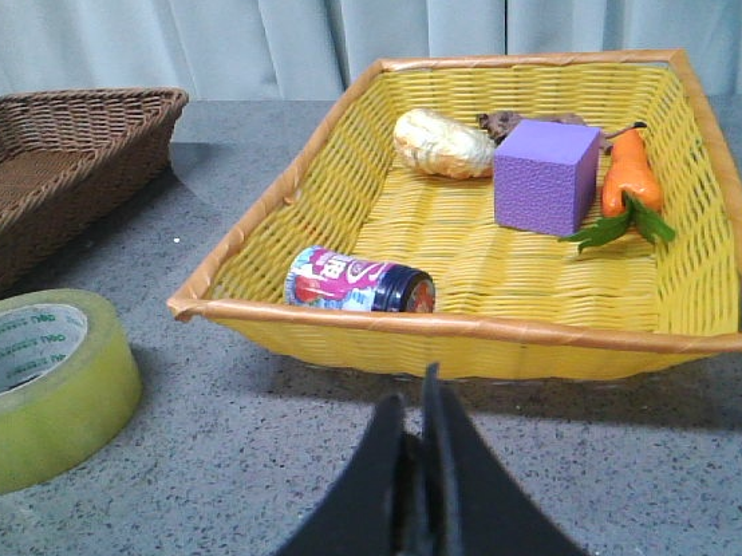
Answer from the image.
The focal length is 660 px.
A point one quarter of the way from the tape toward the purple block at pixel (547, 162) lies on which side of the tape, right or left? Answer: Right
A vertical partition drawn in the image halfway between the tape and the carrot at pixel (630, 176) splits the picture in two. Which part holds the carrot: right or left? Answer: Right
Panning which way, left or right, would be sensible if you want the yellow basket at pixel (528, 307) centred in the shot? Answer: Right
